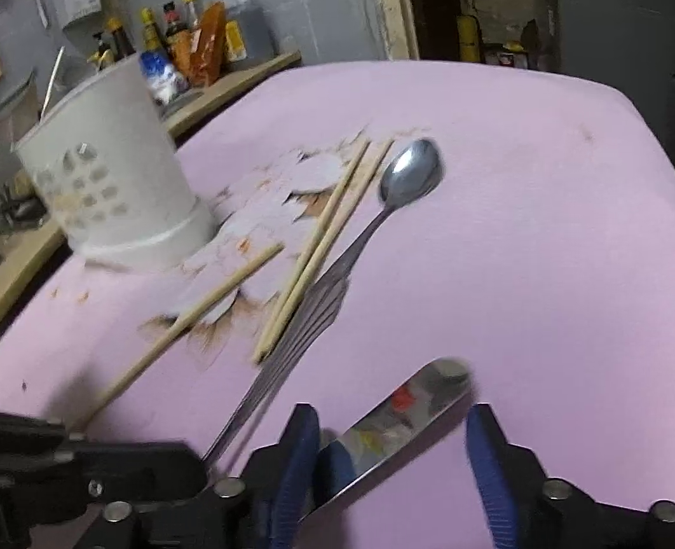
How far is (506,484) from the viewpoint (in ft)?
0.233

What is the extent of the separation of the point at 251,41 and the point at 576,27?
0.834m

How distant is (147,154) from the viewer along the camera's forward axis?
0.203m

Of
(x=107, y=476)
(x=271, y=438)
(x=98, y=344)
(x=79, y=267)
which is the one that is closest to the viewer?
(x=107, y=476)

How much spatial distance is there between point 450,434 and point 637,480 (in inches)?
2.55

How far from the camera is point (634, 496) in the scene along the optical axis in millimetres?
77

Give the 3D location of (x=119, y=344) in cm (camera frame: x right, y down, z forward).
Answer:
(-12.3, 3.6, 19.3)

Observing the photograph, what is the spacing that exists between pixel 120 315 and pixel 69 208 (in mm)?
96

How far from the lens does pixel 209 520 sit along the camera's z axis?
0.064 meters

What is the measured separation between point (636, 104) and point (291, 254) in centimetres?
117.9

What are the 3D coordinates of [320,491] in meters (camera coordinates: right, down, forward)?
(-0.006, 0.062, 0.100)

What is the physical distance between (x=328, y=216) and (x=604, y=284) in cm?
15.1

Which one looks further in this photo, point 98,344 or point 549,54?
point 549,54

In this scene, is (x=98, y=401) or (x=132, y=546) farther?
(x=98, y=401)

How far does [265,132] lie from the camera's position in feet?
1.196

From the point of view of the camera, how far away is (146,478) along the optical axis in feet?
0.327

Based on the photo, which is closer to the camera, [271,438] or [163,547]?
[163,547]

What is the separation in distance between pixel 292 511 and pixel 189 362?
0.110m

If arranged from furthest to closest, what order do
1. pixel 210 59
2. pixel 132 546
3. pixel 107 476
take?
1. pixel 210 59
2. pixel 107 476
3. pixel 132 546

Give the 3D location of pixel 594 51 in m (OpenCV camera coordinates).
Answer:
(0.674, -0.647, 0.777)

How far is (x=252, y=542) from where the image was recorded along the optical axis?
6.2 cm

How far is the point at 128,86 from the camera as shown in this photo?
17.8 centimetres

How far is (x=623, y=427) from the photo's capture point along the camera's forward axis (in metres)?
0.094
